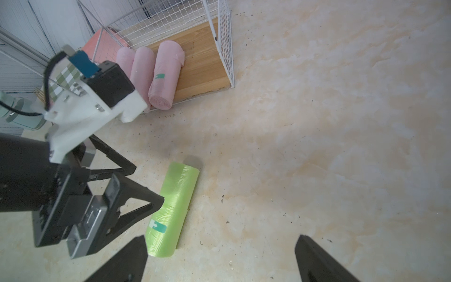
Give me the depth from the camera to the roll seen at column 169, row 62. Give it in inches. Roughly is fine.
About 12 in.

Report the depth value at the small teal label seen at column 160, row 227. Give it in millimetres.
About 223 mm.

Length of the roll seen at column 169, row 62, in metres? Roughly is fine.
About 0.13 m.

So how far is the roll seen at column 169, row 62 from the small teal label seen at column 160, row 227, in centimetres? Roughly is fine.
About 27 cm.

